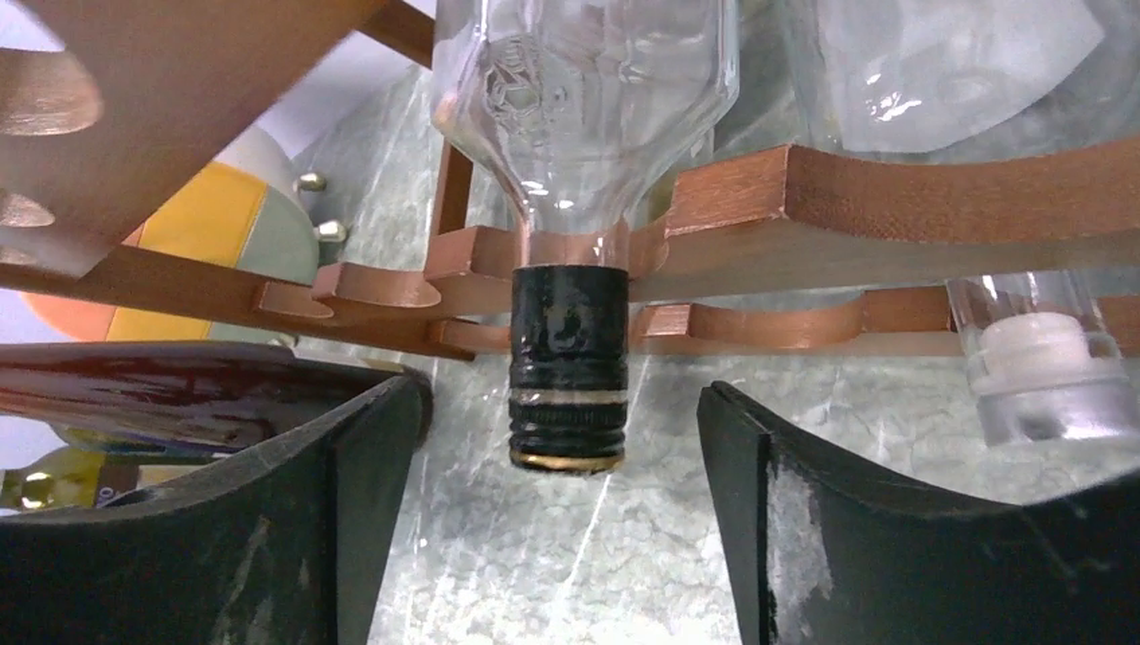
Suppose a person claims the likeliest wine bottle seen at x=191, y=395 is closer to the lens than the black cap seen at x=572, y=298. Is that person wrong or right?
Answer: wrong
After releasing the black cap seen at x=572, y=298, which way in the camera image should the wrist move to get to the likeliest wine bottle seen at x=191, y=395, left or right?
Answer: left
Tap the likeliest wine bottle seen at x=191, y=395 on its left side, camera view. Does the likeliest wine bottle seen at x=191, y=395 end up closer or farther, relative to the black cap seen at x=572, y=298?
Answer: closer
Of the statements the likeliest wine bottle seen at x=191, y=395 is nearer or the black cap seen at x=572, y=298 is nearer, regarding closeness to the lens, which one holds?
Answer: the black cap is nearer
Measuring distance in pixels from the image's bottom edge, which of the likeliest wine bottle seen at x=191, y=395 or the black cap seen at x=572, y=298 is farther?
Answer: the black cap
